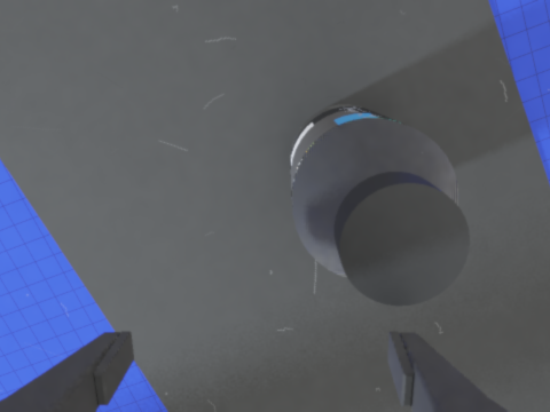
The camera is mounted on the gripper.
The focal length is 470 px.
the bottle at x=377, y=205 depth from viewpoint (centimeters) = 10.3
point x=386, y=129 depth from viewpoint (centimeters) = 12.9
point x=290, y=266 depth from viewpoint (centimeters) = 23.3
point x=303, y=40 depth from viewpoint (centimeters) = 20.4
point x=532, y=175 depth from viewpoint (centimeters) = 21.7
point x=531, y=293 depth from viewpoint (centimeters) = 23.4
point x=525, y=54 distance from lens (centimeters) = 20.4
